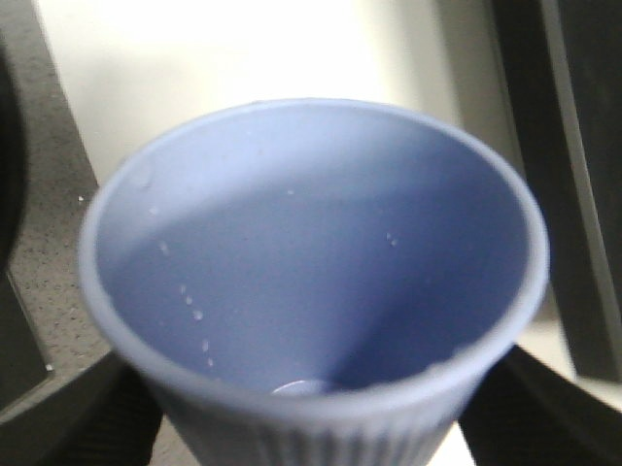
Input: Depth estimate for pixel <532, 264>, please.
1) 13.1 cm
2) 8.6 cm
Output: 2)
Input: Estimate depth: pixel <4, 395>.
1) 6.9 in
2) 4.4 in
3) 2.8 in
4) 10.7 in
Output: 4)
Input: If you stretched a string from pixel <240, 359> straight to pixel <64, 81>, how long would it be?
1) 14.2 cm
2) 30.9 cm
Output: 2)
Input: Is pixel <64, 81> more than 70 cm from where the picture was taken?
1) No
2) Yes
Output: 1)
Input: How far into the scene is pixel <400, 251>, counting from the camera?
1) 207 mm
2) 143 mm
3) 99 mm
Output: 2)
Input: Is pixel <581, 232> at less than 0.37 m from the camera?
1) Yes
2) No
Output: 1)
